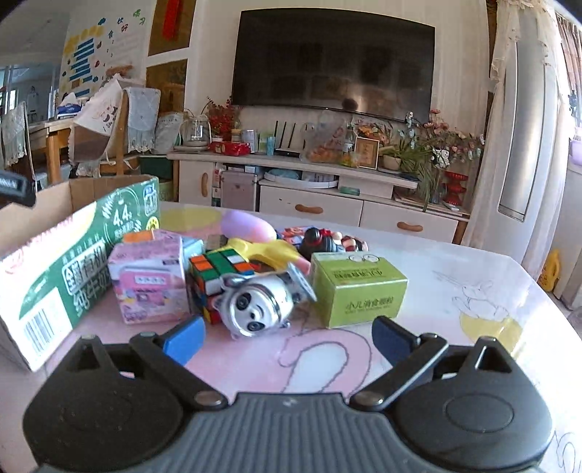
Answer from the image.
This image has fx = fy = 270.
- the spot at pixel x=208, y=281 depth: 21.9 centimetres
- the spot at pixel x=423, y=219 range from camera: 124.0 centimetres
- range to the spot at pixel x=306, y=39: 117.4 centimetres
